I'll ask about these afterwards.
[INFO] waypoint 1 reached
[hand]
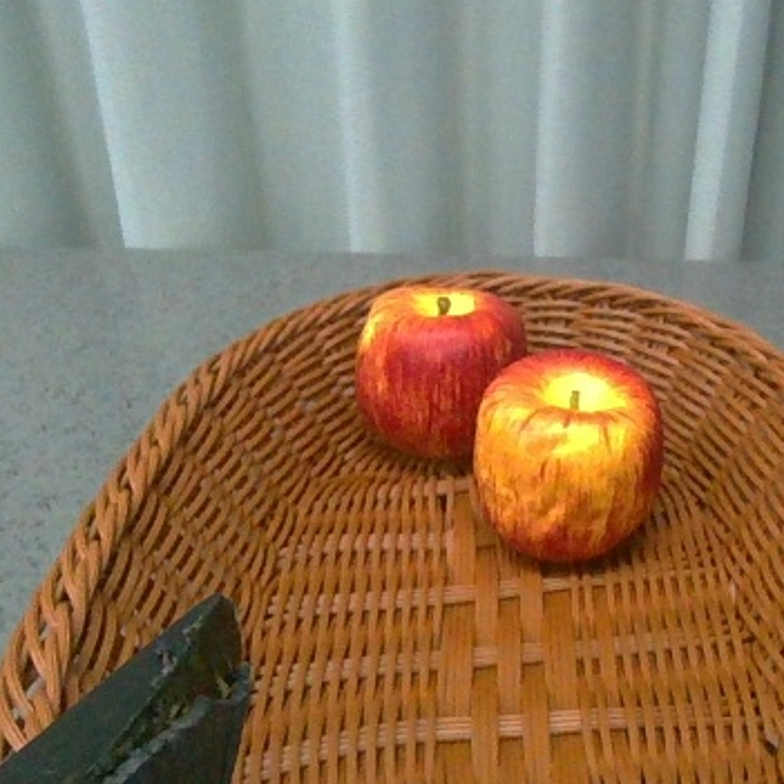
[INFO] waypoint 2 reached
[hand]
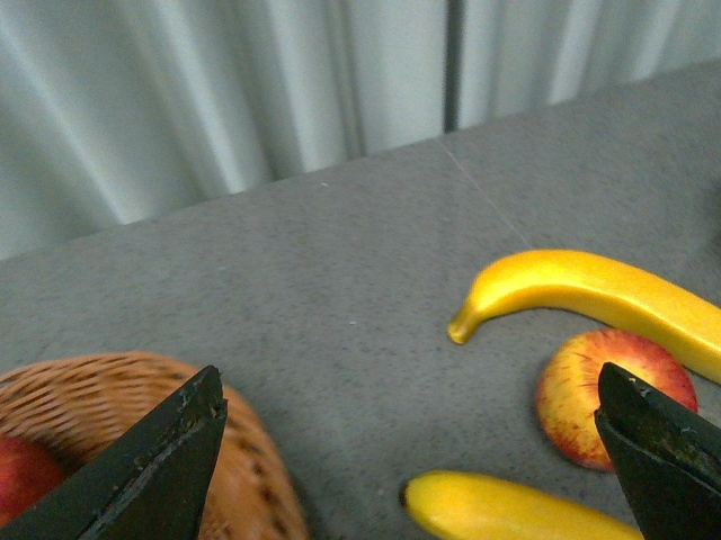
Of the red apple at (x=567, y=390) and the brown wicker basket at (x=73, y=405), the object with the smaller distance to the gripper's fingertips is the red apple.
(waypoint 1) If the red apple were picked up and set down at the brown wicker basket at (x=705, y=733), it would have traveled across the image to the right.
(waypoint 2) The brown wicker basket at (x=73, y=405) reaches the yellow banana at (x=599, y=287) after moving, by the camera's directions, 31.4 cm to the right, 6.4 cm up and 4.6 cm forward.
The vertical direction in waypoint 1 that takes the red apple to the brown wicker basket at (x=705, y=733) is down.
